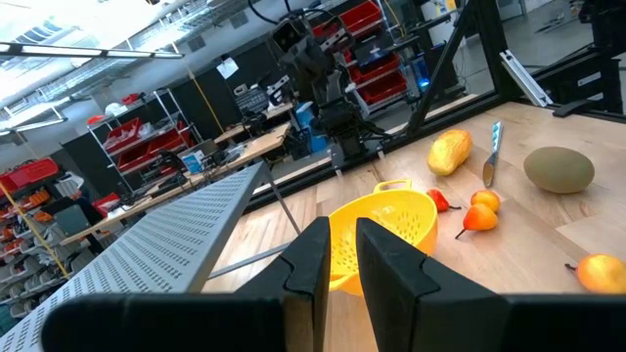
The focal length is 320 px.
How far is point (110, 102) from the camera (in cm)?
458.8
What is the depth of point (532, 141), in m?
0.503
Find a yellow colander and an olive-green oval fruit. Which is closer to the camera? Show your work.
Yellow colander: at (401, 208), depth ≈ 38.9 cm
Olive-green oval fruit: at (559, 170), depth ≈ 34.6 cm
Comparison: 34.6 < 38.9
Answer: olive-green oval fruit
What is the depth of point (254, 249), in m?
0.603
